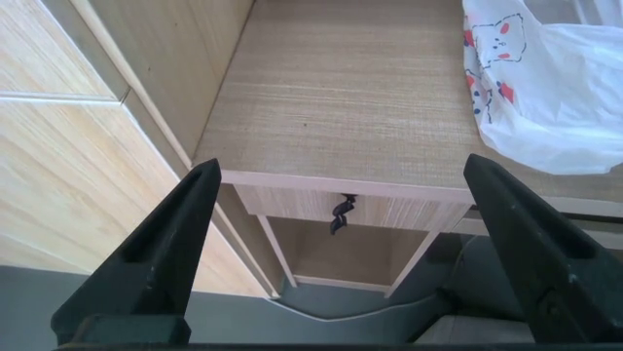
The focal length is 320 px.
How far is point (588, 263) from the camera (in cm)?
7.7
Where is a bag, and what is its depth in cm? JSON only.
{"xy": [543, 68], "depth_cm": 28.5}
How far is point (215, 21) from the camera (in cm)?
37.2
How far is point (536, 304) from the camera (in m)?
0.087
